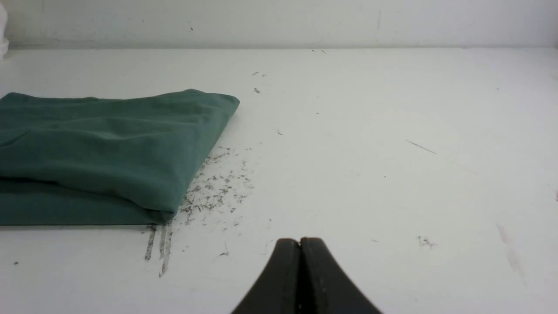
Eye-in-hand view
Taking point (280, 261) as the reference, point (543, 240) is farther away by six inches.
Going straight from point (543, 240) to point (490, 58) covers thirteen inches.
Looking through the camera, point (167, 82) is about twenty-one inches away.
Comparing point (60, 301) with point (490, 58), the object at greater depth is point (490, 58).
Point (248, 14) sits twenty-five inches from the camera.
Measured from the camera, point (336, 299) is three inches away.
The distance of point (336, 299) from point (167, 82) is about twenty inches.
